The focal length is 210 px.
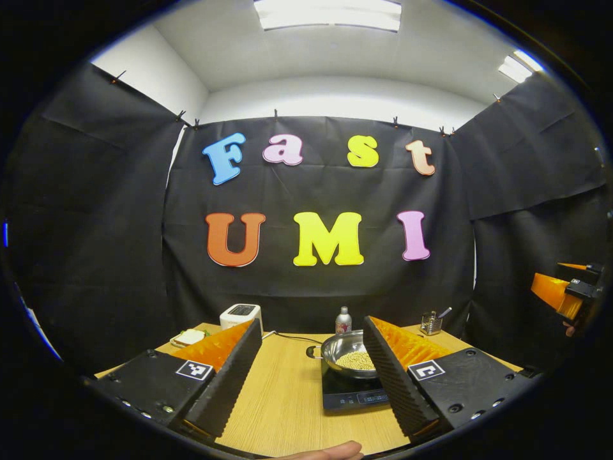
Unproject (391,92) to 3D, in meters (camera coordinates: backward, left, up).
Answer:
(-1.485, -0.829, 1.591)

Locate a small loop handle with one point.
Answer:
(310, 351)

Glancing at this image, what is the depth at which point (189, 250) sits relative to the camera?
92.9 cm

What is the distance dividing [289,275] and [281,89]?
6.102 ft

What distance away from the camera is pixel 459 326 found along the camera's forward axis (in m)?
0.77

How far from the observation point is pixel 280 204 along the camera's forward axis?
103.3 cm

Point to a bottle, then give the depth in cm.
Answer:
[343,319], 66.1 cm

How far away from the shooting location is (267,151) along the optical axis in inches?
43.07

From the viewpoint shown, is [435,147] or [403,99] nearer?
[435,147]

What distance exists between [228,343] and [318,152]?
118.1 cm

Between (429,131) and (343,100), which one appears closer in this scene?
(429,131)

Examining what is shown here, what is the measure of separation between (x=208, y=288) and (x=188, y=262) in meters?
0.18

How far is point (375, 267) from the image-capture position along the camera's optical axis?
0.96 metres

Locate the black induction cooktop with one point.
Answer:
[351,396]

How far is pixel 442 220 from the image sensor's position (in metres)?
0.97

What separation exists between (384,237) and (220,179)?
3.113ft

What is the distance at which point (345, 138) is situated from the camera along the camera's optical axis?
1.14 metres

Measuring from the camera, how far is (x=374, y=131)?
3.831 feet

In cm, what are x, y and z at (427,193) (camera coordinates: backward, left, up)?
(-99.9, -68.3, 24.2)

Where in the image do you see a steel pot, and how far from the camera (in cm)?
(351, 358), 46.8 cm

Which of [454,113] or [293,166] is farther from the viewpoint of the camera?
[454,113]

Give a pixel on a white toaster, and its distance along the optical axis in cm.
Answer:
(241, 315), 64.3 cm

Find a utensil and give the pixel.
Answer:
(446,313)
